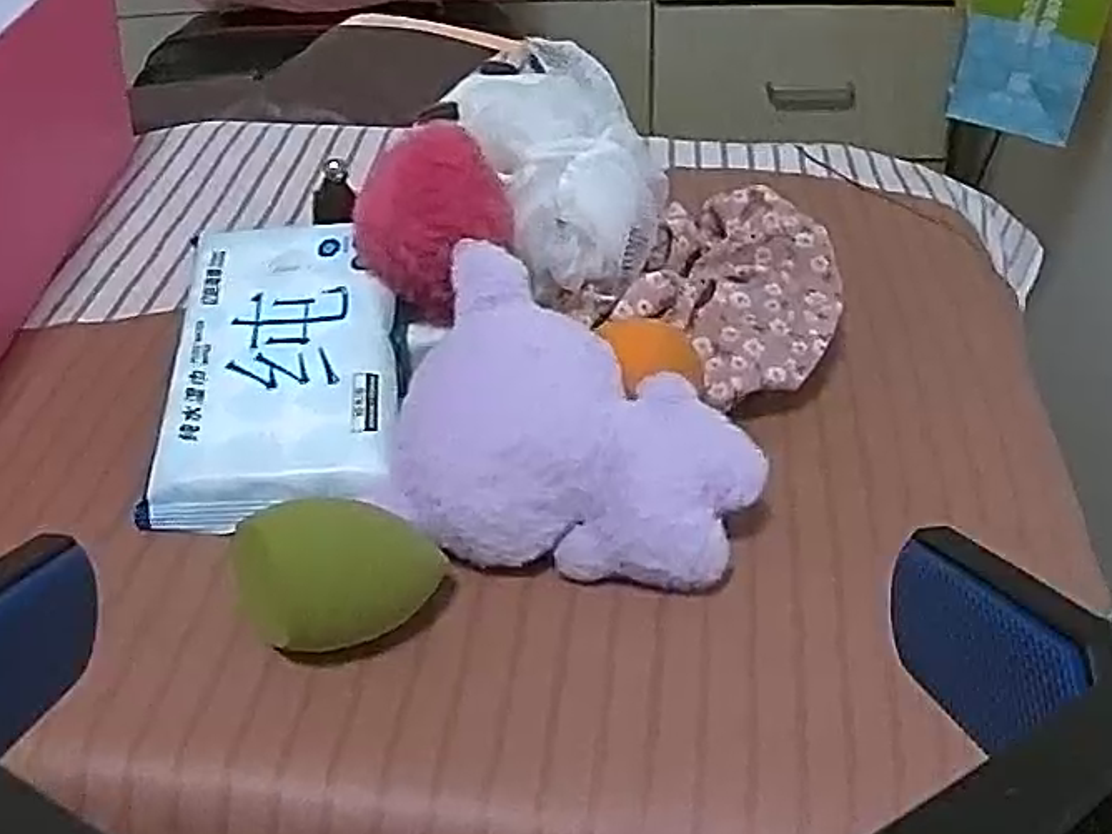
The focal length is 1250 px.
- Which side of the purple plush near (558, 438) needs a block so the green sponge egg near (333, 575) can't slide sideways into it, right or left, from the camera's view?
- left
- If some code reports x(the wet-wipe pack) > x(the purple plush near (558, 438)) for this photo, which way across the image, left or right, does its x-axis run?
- left
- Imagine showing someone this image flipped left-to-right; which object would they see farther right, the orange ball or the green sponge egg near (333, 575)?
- the green sponge egg
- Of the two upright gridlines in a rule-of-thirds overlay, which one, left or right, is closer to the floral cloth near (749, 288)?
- right
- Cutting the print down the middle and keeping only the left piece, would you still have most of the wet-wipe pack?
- yes
